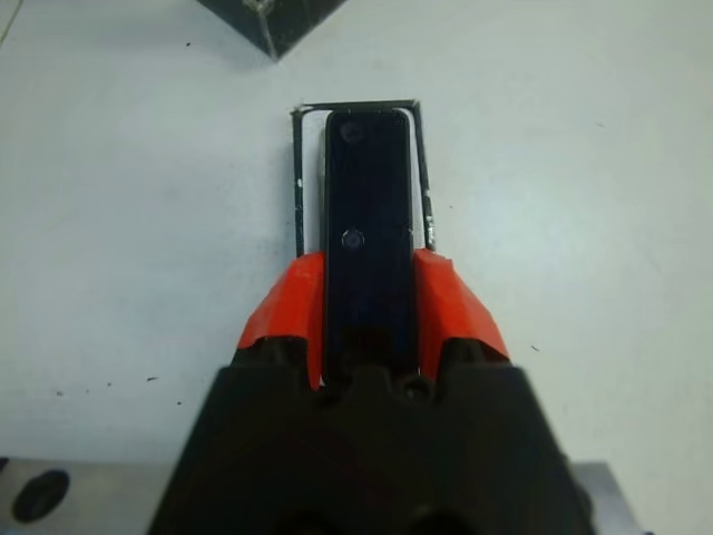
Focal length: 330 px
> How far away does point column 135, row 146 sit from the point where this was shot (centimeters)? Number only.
13.5
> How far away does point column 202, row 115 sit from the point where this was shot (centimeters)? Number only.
13.8
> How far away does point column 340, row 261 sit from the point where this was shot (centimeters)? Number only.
10.5
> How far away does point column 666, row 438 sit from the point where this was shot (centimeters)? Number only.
12.4
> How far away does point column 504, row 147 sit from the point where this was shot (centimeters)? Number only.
13.9
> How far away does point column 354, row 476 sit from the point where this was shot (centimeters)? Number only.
4.6
